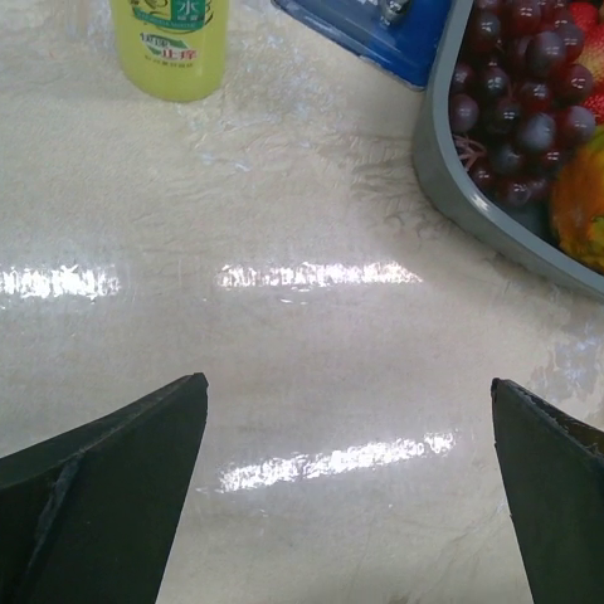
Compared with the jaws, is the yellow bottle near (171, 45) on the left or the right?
Left.
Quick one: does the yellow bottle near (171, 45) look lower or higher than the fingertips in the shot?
Higher.
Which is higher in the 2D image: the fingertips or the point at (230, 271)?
The point at (230, 271).
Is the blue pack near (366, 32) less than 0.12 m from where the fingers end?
Nope.
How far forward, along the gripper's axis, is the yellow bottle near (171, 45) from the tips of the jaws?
5 in.
